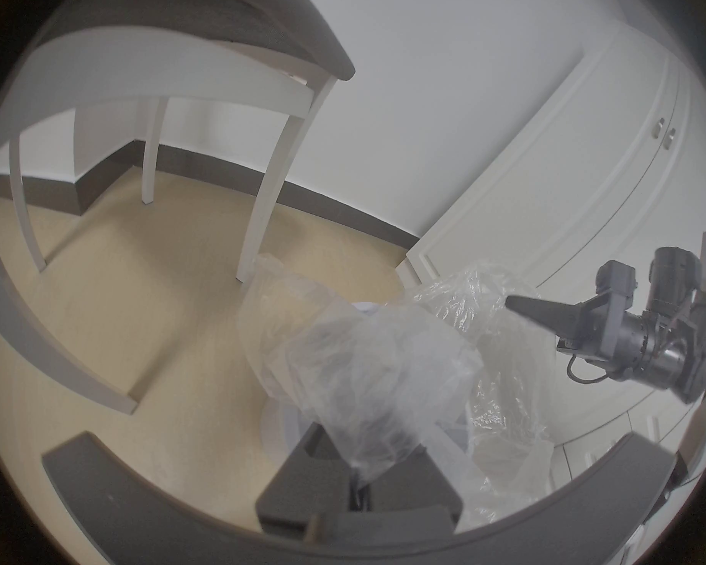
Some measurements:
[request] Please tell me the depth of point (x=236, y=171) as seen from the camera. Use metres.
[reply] 0.54 m
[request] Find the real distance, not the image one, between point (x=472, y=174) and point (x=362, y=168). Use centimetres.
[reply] 55 cm
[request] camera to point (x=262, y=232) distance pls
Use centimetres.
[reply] 35 cm
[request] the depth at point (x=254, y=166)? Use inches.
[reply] 22 in
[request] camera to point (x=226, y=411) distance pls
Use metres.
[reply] 0.25 m
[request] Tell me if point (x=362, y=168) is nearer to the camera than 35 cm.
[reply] No
